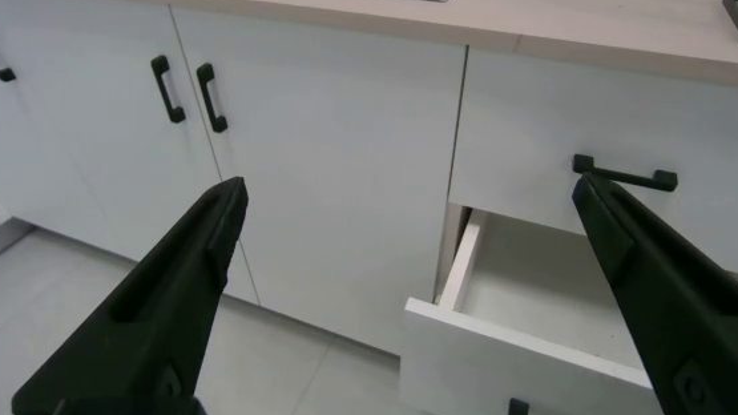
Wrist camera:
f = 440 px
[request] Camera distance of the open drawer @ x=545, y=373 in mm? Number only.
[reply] 436
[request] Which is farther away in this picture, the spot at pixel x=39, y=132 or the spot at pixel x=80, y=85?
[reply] spot at pixel x=39, y=132
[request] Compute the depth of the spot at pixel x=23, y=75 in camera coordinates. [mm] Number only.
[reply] 780
